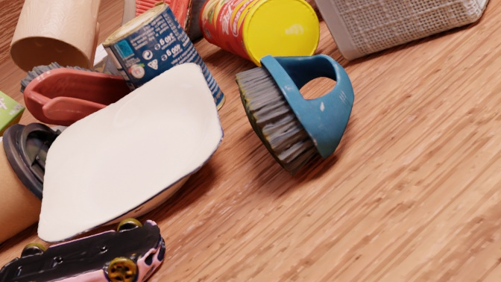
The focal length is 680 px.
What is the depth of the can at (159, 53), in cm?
65.7
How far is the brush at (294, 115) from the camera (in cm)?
47.2
